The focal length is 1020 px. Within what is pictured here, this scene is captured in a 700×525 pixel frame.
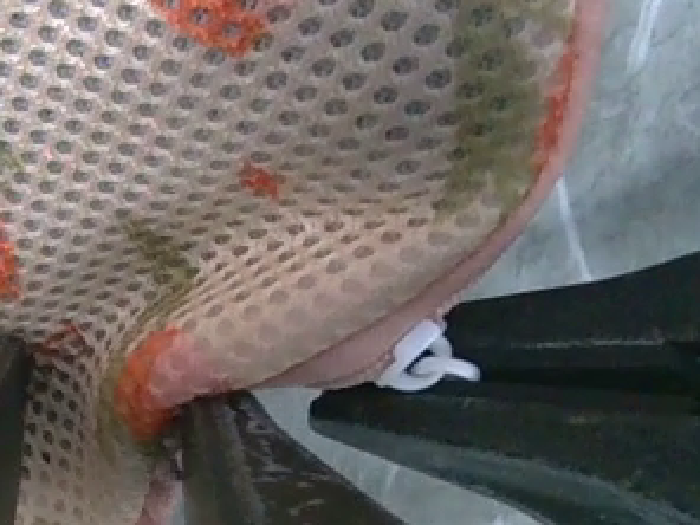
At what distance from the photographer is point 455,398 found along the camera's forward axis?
11.7 centimetres

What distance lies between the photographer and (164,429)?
12.7 centimetres

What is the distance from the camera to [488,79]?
0.357ft

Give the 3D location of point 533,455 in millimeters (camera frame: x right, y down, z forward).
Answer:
(18, 19, 109)

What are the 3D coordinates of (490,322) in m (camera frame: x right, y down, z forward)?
(0.015, 0.007, 0.117)

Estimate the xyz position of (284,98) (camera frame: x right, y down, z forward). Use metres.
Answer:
(-0.007, -0.018, 0.110)

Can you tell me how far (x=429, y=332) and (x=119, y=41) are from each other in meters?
0.05

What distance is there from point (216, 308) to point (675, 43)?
9.6 cm

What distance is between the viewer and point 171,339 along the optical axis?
120 mm

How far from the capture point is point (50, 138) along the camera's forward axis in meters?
0.11

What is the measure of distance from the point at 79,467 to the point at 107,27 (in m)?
0.06

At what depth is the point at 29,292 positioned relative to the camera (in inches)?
4.82

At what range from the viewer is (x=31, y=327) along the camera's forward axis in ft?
0.41

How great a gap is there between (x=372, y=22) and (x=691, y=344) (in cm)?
4.3

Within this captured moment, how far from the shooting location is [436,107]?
0.363ft

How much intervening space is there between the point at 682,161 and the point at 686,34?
2.2cm

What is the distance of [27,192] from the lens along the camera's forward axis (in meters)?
0.11
